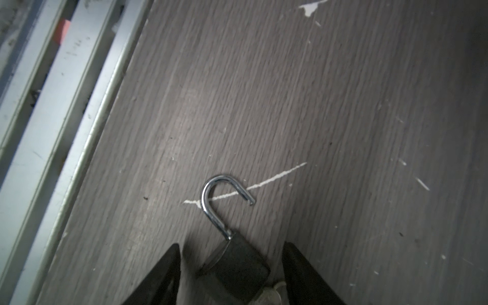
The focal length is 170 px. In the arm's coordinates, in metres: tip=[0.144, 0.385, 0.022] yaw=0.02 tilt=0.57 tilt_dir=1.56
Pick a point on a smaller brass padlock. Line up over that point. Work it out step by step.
Smaller brass padlock: pixel (232, 274)
Where the gripper would land: (231, 251)
Error right in the picture ≈ 0.001 m
Error up in the picture ≈ -0.011 m
Picture right, in the arm's axes = (cos(yaw), sin(yaw)) = (cos(0.02), sin(0.02)) = (1.000, 0.020)
Picture up, in the arm's axes = (-sin(yaw), cos(yaw)) = (-0.020, 1.000)
Move = error right · picture right + error up · picture up = 0.001 · (1.000, 0.020) + (-0.011) · (-0.020, 1.000) = (0.001, -0.011) m
New position = tip + move = (0.144, 0.385) + (0.001, -0.011) = (0.145, 0.374) m
Distance to move = √(0.001² + (-0.011)²) = 0.011 m
Lined up before the move (within 0.02 m)? 0.011 < 0.02, so yes
